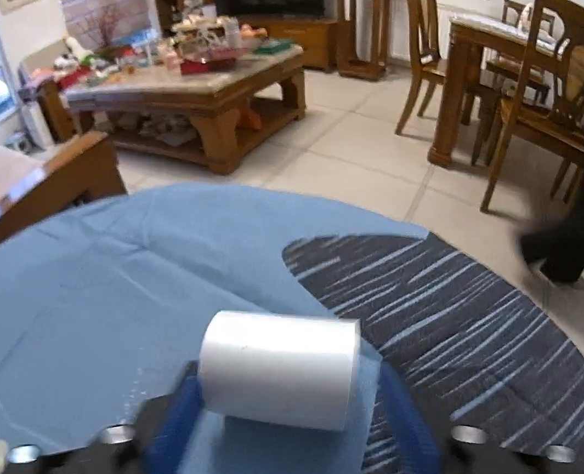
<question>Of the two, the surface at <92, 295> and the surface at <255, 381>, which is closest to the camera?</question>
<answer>The closer one is the surface at <255, 381>.</answer>
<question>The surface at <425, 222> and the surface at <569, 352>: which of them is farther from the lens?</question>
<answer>The surface at <425, 222>, by depth.</answer>
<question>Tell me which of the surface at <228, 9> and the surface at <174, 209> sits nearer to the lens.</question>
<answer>Closer: the surface at <174, 209></answer>
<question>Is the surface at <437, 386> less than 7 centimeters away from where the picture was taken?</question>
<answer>nope</answer>
